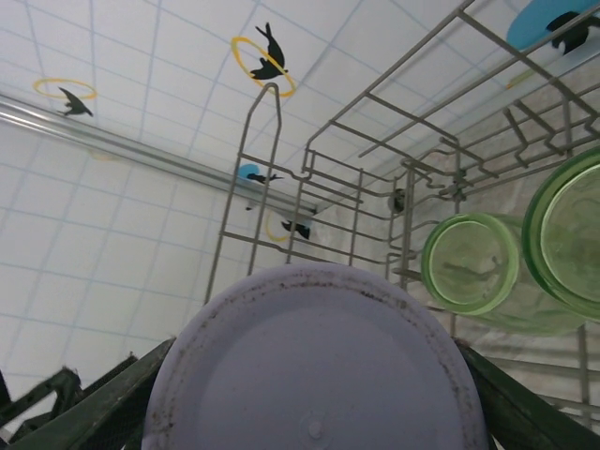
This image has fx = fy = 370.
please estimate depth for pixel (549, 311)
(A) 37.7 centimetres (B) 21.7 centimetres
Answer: B
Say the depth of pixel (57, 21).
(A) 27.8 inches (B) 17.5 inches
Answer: B
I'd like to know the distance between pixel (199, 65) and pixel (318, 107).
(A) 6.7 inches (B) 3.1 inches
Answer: A
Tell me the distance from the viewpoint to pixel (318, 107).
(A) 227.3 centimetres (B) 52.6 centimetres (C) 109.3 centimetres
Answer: B
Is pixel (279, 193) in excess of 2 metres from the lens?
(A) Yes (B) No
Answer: B
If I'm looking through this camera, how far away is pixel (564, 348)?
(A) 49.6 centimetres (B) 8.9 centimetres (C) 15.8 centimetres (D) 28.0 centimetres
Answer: D
